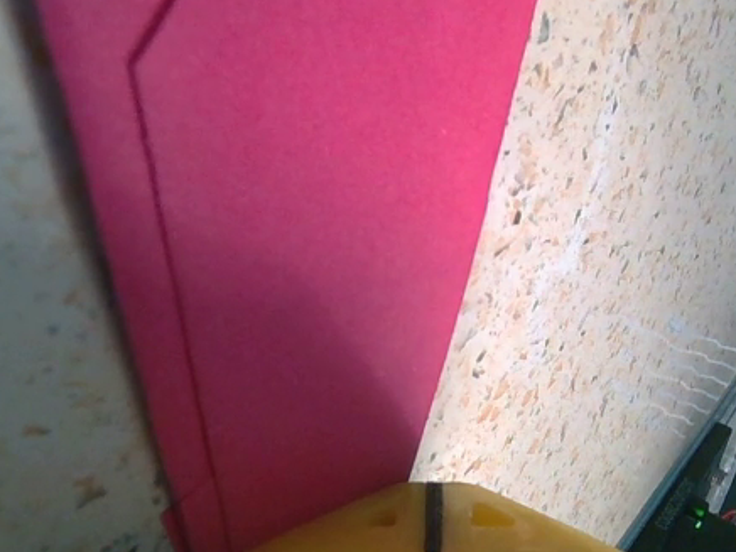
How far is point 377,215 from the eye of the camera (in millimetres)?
68

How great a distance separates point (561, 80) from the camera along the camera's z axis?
0.089 m

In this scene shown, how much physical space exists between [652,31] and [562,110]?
0.031 m

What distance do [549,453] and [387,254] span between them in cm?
9.3

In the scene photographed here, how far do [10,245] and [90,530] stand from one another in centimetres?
2.6

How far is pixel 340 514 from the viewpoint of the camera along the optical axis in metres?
0.079

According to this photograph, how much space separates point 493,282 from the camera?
9.5 centimetres

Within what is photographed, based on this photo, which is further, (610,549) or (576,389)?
(576,389)

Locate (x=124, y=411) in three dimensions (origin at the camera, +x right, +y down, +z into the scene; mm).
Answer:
(-19, 11, 54)

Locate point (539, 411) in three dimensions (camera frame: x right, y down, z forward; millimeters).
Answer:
(35, 27, 130)

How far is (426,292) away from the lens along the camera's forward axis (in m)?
0.080

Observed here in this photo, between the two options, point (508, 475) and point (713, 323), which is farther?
point (713, 323)

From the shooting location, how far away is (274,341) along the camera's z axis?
2.50 inches

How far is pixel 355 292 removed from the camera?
2.75 inches

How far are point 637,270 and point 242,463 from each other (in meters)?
0.113

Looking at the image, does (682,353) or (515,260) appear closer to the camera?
(515,260)

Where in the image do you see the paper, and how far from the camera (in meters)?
[323,178], 0.061 meters

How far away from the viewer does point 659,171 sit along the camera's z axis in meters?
0.136
